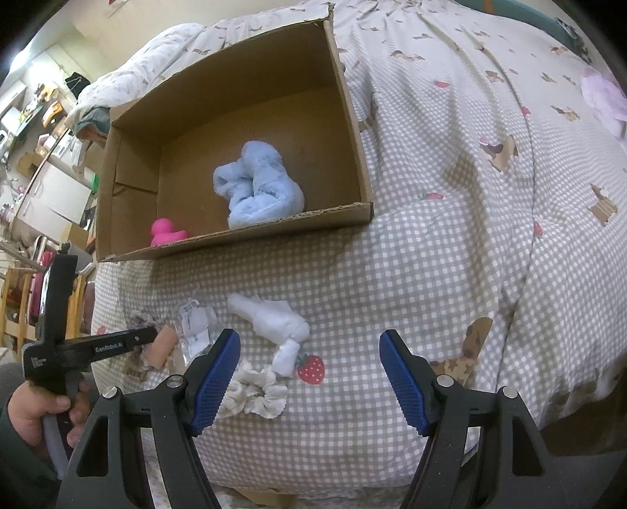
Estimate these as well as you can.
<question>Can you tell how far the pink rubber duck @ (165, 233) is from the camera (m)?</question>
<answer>It's roughly 0.245m from the lens.</answer>
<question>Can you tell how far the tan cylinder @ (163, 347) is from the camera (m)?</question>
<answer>It's roughly 0.219m from the lens.</answer>
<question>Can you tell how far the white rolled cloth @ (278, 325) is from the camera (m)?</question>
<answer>It's roughly 0.172m from the lens.</answer>
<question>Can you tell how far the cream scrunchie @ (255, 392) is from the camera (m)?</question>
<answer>It's roughly 0.169m from the lens.</answer>
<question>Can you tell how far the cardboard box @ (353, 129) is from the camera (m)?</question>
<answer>It's roughly 0.129m from the lens.</answer>
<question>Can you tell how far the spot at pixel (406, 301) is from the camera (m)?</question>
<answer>It's roughly 0.164m from the lens.</answer>
